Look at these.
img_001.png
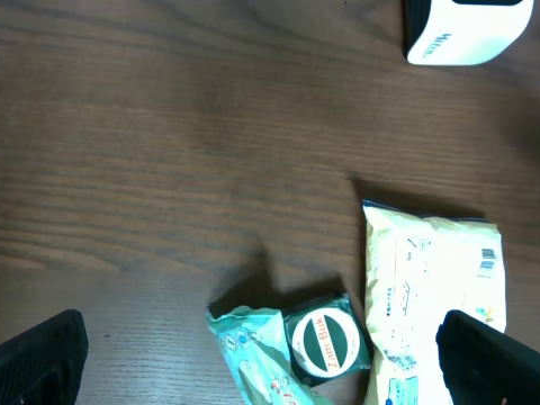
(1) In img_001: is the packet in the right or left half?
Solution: right
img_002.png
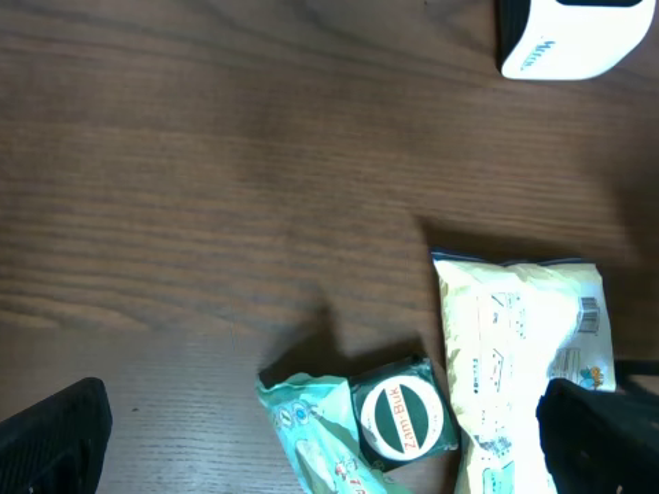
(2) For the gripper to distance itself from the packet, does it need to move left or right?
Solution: left
